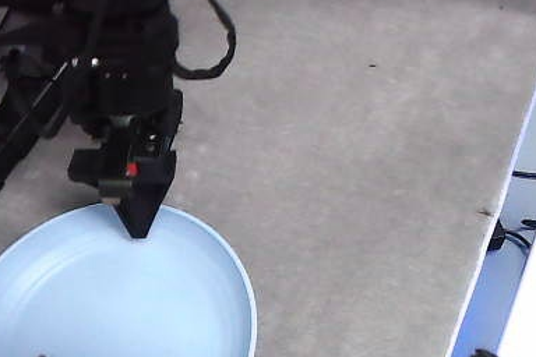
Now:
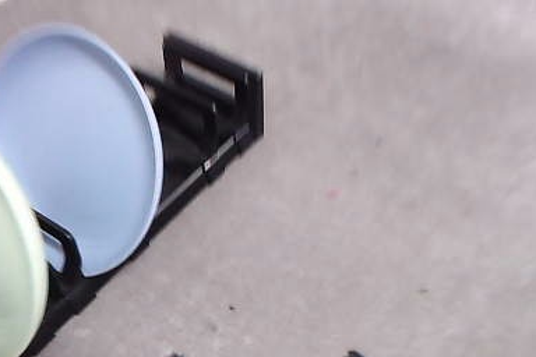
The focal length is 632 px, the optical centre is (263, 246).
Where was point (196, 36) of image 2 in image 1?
out of view
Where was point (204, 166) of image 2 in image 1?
out of view
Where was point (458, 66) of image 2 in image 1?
out of view
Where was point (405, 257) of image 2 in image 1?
[349, 37]
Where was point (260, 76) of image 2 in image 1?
out of view
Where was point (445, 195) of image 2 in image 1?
out of view
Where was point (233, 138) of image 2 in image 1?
out of view
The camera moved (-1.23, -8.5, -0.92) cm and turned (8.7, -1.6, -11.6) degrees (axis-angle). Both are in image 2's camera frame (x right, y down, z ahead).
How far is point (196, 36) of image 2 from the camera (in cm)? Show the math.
Same point in image 1: out of view, so can't triangulate
Estimated depth ≈ 76.8 cm
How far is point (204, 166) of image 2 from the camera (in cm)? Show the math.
Same point in image 1: out of view, so can't triangulate
Estimated depth ≈ 60.7 cm
